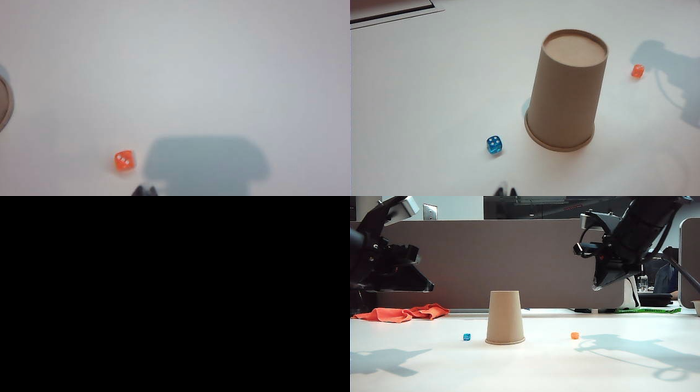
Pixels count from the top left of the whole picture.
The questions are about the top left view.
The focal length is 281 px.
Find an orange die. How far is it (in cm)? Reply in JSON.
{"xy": [123, 161], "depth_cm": 19.5}
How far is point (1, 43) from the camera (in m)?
0.250
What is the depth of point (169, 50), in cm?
24.5
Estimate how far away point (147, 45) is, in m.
0.247
